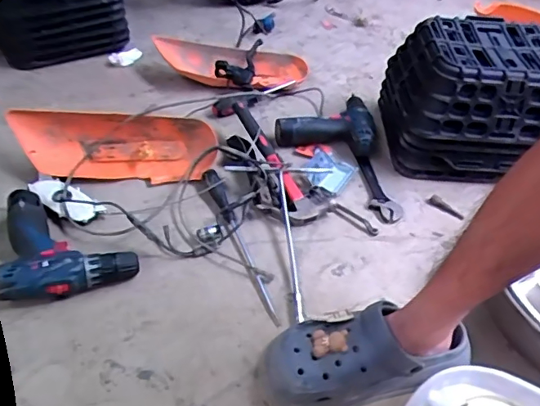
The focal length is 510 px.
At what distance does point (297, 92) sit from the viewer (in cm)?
110.5

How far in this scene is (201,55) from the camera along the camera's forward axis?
1076 mm

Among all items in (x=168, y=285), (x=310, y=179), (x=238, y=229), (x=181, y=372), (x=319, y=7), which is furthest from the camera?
(x=319, y=7)

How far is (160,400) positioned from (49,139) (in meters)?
0.47

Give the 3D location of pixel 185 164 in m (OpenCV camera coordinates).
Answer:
(-0.146, -0.066, 0.885)

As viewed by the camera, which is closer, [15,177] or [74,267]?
[74,267]

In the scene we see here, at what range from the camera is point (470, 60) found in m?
0.85

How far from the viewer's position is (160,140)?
2.875 feet

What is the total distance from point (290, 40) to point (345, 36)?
0.17m

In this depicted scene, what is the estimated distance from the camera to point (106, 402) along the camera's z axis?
59.8cm

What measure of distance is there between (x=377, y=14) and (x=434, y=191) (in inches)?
30.77

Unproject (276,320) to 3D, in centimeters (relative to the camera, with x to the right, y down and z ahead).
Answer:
(0.9, 15.9, 69.3)

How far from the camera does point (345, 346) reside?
0.60 meters

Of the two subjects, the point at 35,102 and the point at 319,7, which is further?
the point at 319,7

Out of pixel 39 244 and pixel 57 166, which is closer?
pixel 39 244

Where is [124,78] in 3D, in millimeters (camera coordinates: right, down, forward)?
(-311, -265, 1085)

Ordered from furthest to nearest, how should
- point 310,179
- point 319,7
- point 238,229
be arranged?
point 319,7 > point 310,179 > point 238,229

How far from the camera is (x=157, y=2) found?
1469mm

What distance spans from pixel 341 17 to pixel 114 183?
0.91 meters

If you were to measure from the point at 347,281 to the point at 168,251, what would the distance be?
0.872ft

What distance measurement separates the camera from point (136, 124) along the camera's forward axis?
851 millimetres

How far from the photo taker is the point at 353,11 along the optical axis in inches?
58.50

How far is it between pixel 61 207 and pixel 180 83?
1.334 feet
